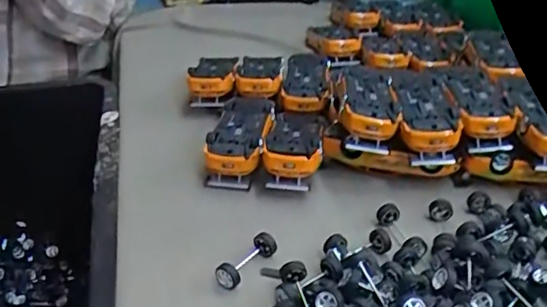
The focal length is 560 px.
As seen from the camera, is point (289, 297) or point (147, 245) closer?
point (289, 297)

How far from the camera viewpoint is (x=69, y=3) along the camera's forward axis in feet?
2.401

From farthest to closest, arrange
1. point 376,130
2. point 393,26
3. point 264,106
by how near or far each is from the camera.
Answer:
point 393,26 → point 264,106 → point 376,130

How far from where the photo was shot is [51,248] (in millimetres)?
784

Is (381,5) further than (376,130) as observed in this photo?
Yes

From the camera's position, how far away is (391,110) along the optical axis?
50.7 cm

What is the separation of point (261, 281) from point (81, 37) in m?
0.496

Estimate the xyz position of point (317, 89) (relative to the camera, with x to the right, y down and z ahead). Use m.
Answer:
(0.048, -0.070, 0.611)

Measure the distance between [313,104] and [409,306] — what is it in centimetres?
28.2

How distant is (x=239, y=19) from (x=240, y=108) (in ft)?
1.075

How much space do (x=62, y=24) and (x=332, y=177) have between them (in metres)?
0.438

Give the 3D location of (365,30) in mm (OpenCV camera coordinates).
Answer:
(128, -170, 783)

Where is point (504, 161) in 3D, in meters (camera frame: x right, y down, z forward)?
(0.207, 0.008, 0.506)

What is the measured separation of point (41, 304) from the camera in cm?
71.7

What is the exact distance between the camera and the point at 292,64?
0.670m

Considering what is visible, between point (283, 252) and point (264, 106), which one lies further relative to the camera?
point (264, 106)

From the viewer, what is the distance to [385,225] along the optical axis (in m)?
0.486

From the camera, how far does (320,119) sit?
0.579m

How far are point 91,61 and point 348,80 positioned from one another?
1.446 feet

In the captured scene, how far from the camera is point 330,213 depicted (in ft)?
1.572

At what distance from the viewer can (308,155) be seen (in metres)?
0.496

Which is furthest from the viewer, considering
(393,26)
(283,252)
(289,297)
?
(393,26)

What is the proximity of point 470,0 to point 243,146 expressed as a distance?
530 millimetres
